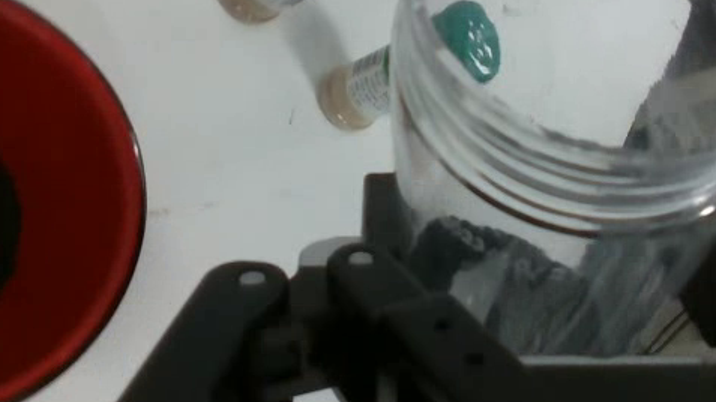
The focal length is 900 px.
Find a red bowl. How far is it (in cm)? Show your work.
Position in the image: (74, 248)
Endpoints: (26, 6), (26, 396)
Size in the image = 396 - 6 = 390 px
True size: about 13.7 cm
Depth = focal length * true size / size in the image = 900 * 13.7 / 390 = 31.6 cm
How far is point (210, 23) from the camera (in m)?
0.459
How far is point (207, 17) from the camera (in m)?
0.459
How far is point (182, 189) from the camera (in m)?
0.424
